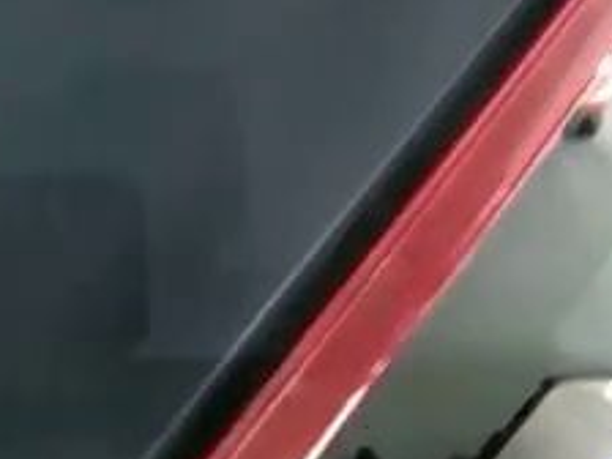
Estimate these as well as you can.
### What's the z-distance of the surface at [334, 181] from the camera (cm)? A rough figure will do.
23 centimetres.

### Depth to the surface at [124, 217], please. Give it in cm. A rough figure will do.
22 centimetres.

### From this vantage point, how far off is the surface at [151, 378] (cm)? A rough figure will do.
21 centimetres.

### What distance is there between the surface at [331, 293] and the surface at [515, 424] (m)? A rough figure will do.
0.82 metres.

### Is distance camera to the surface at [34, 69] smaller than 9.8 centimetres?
No.

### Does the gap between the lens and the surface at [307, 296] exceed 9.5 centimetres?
Yes.

